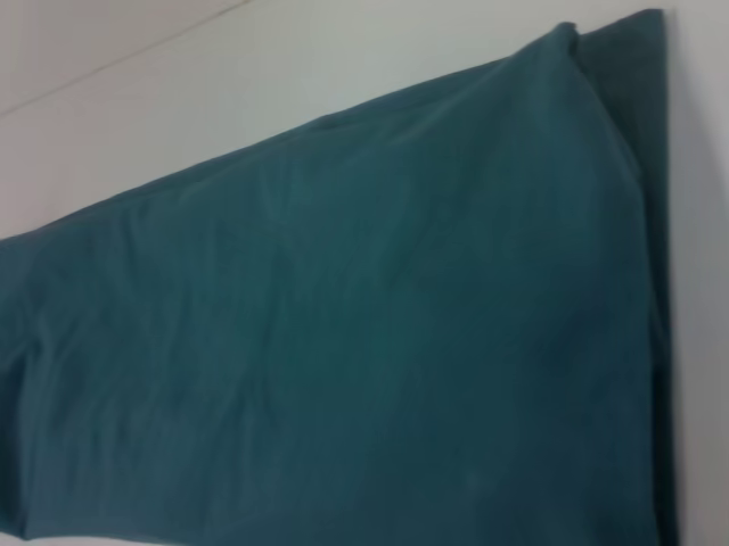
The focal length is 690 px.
(1) Camera distance of point (312, 178)? Round it.
Solution: The estimated depth of point (312, 178) from the camera is 35 centimetres.
(2) Which one is closer up, point (283, 118) or point (614, 206)?
Solution: From the camera's viewpoint, the closer of point (283, 118) and point (614, 206) is point (614, 206).
(3) Which is nearer in depth, point (39, 113) or point (394, 32)?
Solution: Of point (394, 32) and point (39, 113), the one nearer the lens is point (394, 32).
(4) Measure how far point (614, 206) and point (427, 96) are from each other. Round it.
Solution: The segment joining point (614, 206) and point (427, 96) has a length of 12 centimetres.
(5) How far into the scene is point (582, 257), counting from the camera? Round it.
Solution: Measured from the camera, point (582, 257) is 26 centimetres away.
(6) I want to know how far point (427, 96) is from the camera. Round it.
Solution: The range from the camera to point (427, 96) is 33 centimetres.
